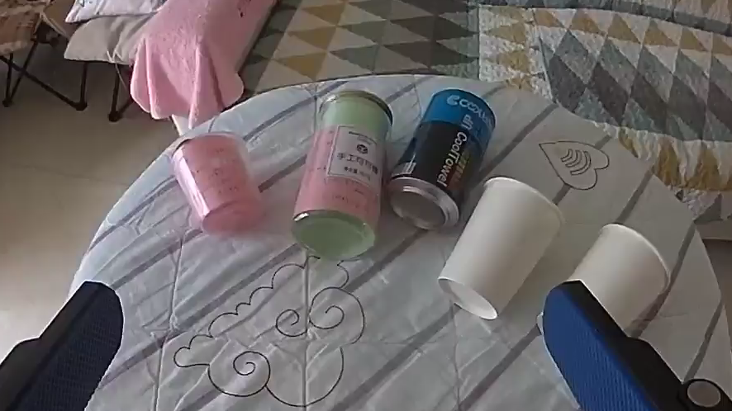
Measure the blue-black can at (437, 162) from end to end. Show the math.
Real size ~ 12.6 cm
Edges: (413, 224), (465, 91)
Size in the image = sqrt((465 - 413)**2 + (224 - 91)**2) = 143 px
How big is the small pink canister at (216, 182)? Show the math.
Real size ~ 8.6 cm
Edges: (201, 134), (232, 232)
Size in the image = sqrt((232 - 201)**2 + (232 - 134)**2) = 103 px
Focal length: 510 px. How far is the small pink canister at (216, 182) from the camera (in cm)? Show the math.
Distance from the camera = focal length * real size / size in the image = 510 * 8.6 / 103 = 42.6 cm
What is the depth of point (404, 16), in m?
1.27
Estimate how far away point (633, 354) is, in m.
0.07
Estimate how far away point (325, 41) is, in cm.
119.1
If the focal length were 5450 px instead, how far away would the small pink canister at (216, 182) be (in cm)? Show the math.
Distance from the camera = focal length * real size / size in the image = 5450 * 8.6 / 103 = 455.0 cm
